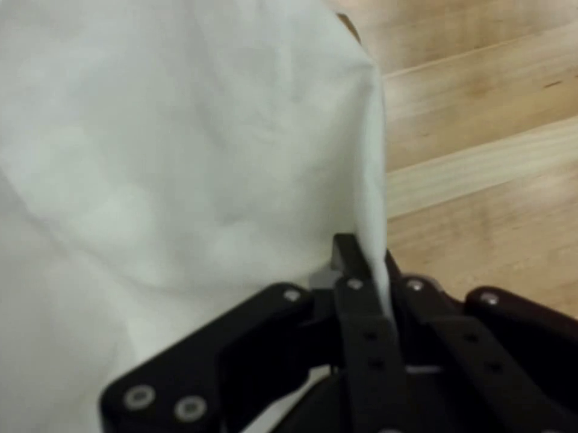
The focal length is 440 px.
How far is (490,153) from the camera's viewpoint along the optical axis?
10.35 inches

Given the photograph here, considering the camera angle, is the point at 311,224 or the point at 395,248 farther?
the point at 395,248

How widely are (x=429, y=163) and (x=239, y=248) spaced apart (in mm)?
121

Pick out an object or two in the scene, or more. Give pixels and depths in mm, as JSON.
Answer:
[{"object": "cloth", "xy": [167, 157], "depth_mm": 213}]

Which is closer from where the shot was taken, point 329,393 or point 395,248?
point 329,393

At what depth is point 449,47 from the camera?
0.244m

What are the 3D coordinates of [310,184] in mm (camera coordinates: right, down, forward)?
(10, -15, 208)

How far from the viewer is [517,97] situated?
0.259 m

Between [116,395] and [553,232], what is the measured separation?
28.8 centimetres

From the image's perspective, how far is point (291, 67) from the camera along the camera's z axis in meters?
0.202

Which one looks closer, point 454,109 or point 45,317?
point 45,317

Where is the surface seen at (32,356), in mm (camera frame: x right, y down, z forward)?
(-123, 67, 210)

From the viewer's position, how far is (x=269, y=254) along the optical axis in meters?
0.215

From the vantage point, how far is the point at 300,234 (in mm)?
211

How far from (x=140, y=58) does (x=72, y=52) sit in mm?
29

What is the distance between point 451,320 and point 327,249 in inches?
4.18

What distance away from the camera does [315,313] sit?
12.1 centimetres

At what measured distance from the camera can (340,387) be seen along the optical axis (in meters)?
0.088
